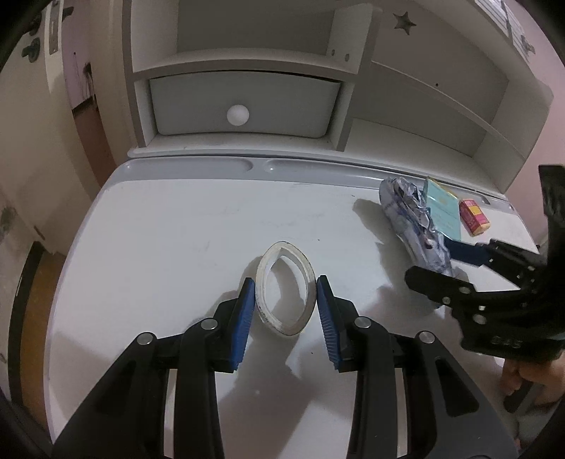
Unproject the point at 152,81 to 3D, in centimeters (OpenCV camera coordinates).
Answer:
(-15.5, -18.0, 17.5)

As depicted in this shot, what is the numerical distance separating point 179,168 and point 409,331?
0.301 metres

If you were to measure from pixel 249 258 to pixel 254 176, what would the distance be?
107 millimetres

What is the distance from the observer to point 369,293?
0.552 ft

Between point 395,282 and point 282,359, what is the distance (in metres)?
0.120

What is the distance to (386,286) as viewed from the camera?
0.173m

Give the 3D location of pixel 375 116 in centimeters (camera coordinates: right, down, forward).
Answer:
(18.3, -23.1, 35.5)

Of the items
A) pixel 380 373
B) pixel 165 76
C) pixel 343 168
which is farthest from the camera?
pixel 343 168

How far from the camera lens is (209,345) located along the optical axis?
0.070 meters

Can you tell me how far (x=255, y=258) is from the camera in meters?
0.179

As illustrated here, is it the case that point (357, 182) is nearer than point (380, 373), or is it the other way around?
point (380, 373)

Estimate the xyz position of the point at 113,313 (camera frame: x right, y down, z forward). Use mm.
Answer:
(-139, 66, 130)

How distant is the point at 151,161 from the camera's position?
0.783 feet

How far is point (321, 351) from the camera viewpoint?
136 mm

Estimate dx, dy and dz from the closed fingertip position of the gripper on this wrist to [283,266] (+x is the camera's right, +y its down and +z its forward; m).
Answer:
(0.001, -0.009, 0.040)

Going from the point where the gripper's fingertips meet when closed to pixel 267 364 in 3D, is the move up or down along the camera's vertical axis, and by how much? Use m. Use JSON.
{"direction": "down", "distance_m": 0.054}

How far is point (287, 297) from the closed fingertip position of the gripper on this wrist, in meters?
0.029

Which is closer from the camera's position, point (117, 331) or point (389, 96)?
point (117, 331)

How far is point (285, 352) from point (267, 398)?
0.036 meters

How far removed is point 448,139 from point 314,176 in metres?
0.423

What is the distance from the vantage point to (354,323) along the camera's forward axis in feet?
0.256

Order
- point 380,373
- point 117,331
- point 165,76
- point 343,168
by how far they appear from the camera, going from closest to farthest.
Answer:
1. point 380,373
2. point 117,331
3. point 165,76
4. point 343,168

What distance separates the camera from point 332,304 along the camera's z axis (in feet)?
0.315

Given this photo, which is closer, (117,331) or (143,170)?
(117,331)

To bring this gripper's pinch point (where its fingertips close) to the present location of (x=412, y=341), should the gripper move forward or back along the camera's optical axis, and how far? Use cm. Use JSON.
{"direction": "back", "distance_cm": 6.4}

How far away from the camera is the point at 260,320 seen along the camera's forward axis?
0.144 metres
